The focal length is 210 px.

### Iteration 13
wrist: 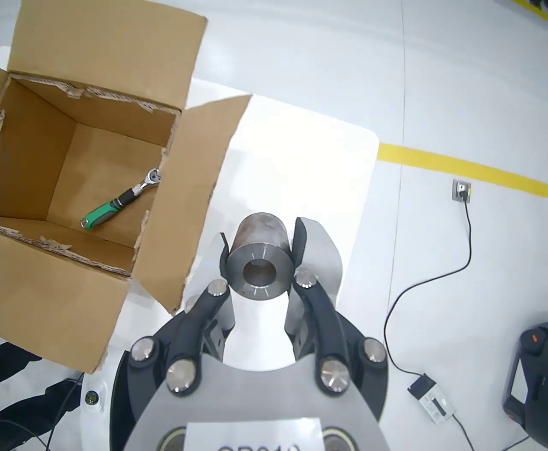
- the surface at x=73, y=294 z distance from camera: 9.8 inches
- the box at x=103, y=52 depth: 10.5 inches
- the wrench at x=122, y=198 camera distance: 15.7 inches
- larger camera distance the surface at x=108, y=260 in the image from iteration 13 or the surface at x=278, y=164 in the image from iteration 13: The surface at x=278, y=164 in the image from iteration 13

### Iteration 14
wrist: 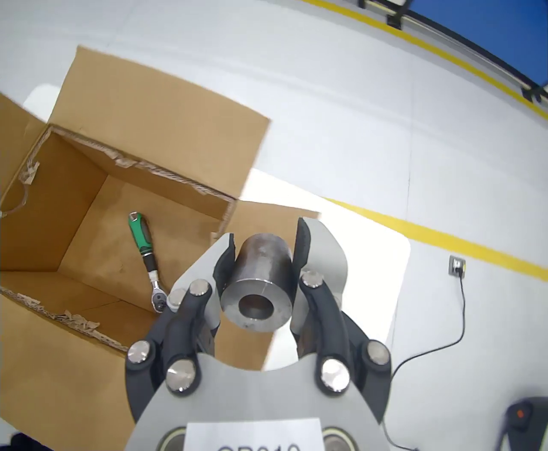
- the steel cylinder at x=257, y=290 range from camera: 3.8 inches
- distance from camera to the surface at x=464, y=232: 48.6 inches

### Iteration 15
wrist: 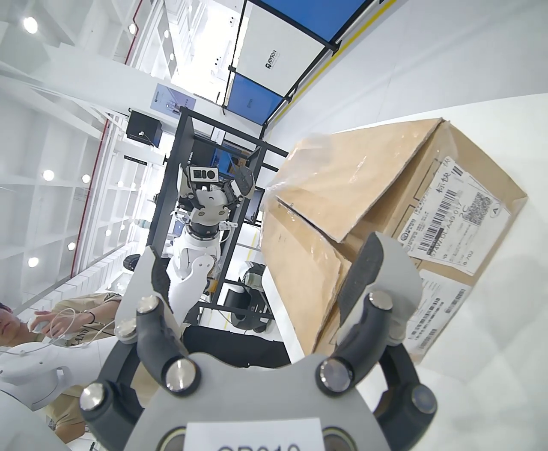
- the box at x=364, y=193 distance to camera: 7.3 inches
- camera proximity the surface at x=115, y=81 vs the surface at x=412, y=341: The surface at x=412, y=341

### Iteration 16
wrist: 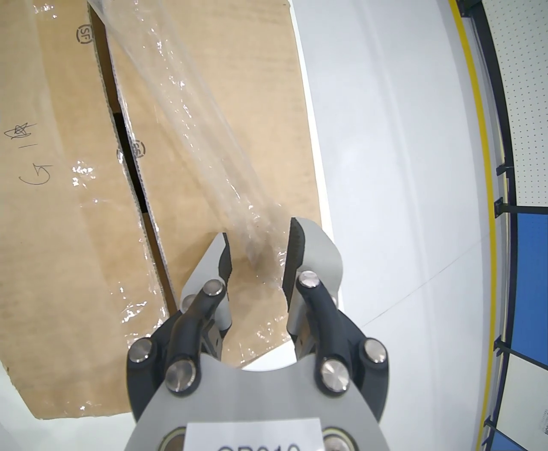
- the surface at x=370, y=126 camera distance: 43.4 inches
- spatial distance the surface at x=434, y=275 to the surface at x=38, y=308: 72.7 inches
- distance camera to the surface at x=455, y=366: 63.4 inches

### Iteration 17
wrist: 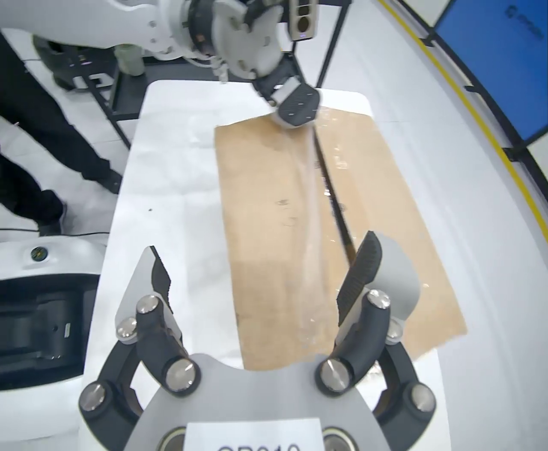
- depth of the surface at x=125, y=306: 3.4 inches
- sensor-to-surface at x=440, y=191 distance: 50.5 inches

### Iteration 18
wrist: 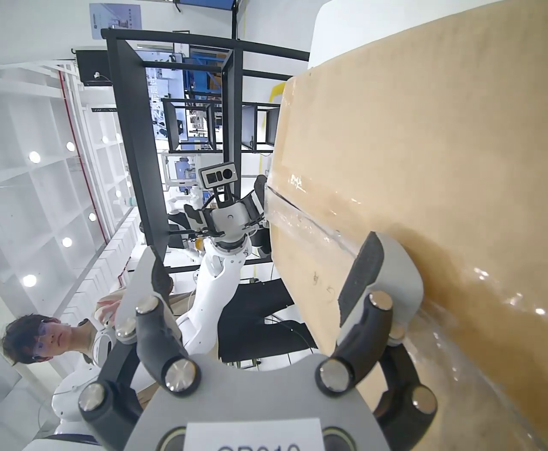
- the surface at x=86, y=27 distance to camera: 106.4 inches
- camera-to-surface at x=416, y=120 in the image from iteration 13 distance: 44.9 inches
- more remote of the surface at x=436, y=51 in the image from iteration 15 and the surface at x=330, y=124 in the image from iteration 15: The surface at x=330, y=124 in the image from iteration 15
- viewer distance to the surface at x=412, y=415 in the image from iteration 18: 2.4 inches
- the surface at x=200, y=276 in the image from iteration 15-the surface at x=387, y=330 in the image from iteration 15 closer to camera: The surface at x=387, y=330 in the image from iteration 15
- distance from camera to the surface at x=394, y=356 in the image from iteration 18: 2.9 inches
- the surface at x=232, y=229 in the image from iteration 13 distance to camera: 16.9 inches
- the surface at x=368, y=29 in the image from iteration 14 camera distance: 59.7 inches
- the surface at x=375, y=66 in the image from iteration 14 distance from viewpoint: 56.4 inches
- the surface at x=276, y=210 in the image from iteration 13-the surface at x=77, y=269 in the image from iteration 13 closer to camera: The surface at x=77, y=269 in the image from iteration 13
